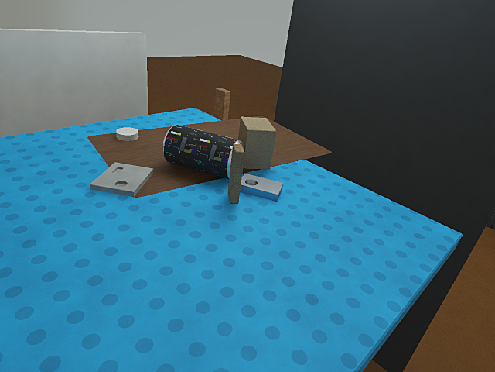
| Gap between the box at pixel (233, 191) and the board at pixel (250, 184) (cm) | 0.9 cm |
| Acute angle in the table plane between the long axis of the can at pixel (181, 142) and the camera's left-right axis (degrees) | 20 degrees |
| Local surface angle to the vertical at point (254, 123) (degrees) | 90 degrees |
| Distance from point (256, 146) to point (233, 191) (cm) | 12.8 cm |
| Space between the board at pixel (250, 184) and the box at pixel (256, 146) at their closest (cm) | 4.0 cm |
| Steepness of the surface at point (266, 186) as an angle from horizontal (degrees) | 0 degrees |
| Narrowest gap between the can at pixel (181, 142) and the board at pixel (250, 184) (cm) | 1.4 cm |
